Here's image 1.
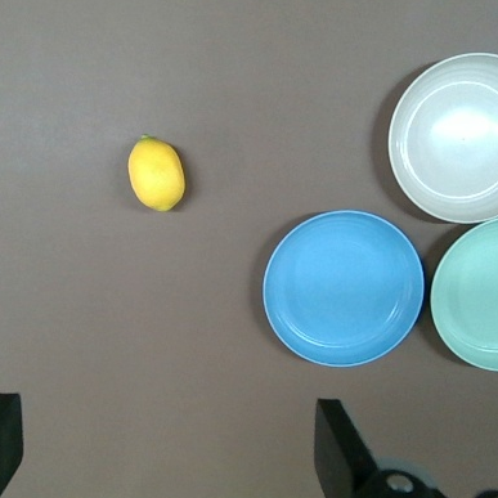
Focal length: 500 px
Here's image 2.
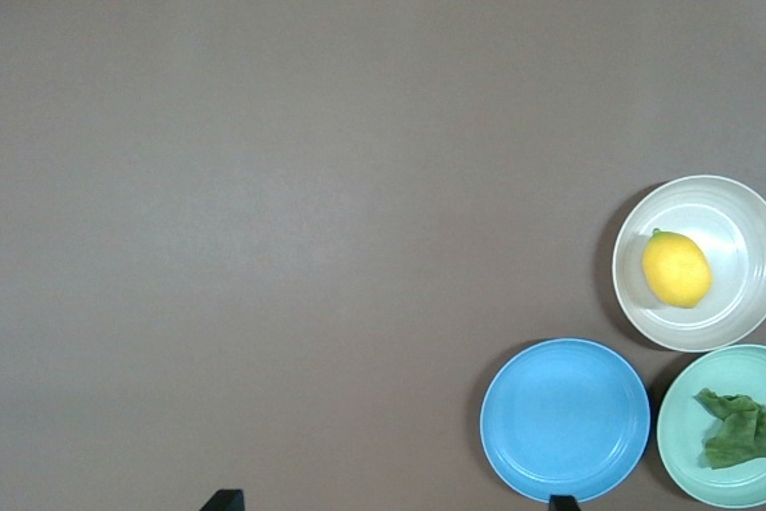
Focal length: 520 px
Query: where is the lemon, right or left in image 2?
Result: Right
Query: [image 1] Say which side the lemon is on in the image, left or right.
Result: Left
